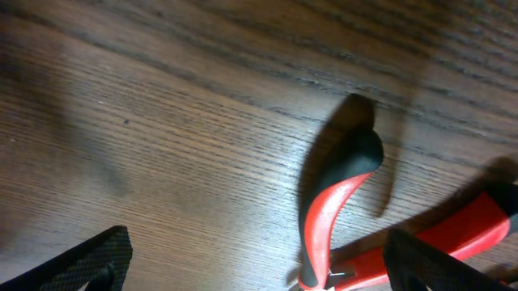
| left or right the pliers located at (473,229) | right |
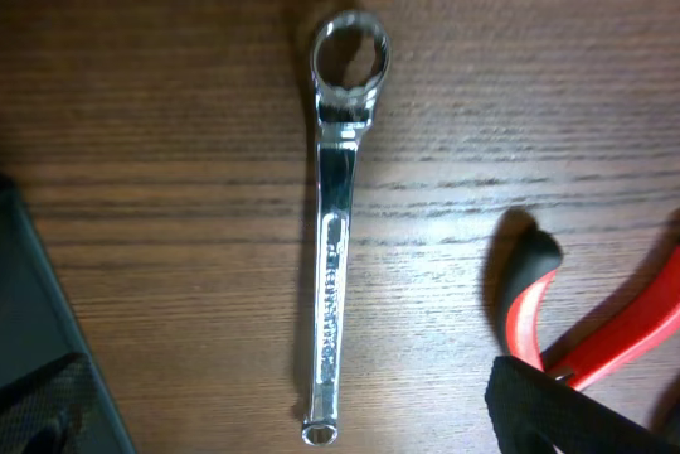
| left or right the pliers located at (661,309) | right |
